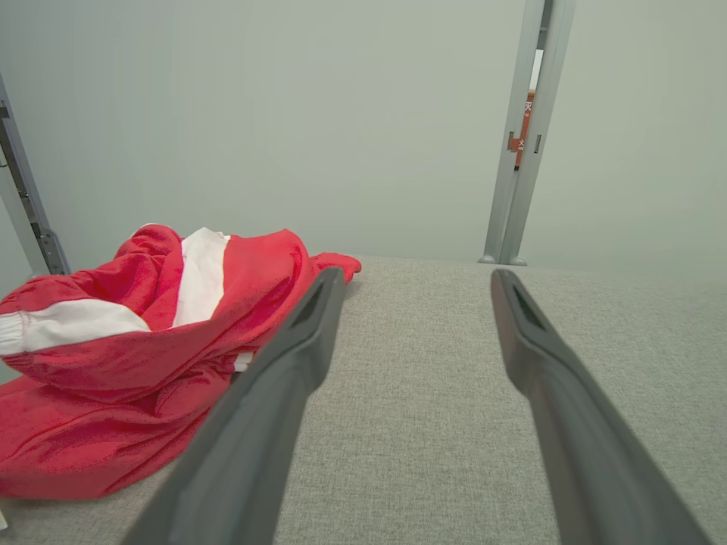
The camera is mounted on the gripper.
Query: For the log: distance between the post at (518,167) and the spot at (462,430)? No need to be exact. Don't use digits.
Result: Five hundred eighty-nine millimetres
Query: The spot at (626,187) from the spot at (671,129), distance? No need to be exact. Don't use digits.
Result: One hundred twenty-six millimetres
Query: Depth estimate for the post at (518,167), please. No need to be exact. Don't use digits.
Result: Six hundred eighty-seven millimetres
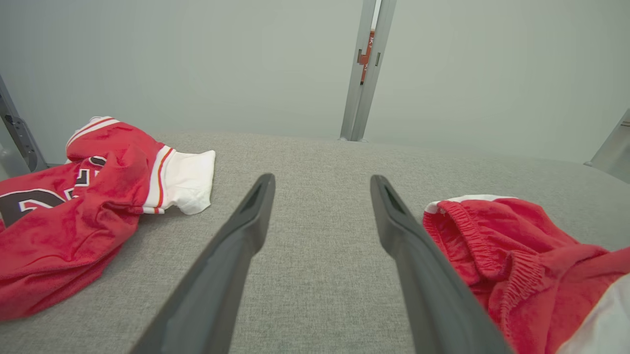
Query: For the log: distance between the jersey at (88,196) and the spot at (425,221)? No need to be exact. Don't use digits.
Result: Three hundred three millimetres
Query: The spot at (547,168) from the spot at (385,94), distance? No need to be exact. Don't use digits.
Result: Four hundred fourteen millimetres
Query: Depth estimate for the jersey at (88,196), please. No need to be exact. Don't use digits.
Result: One hundred seventy-four millimetres
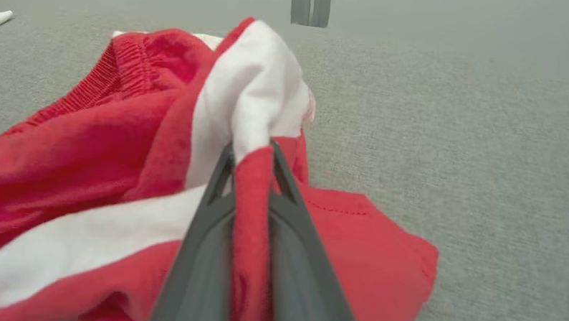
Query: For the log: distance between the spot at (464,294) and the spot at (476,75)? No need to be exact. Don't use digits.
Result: Two hundred fourteen millimetres
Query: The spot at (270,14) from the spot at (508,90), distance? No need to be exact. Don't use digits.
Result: Five hundred three millimetres
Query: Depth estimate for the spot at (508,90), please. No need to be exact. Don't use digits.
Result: Three hundred three millimetres
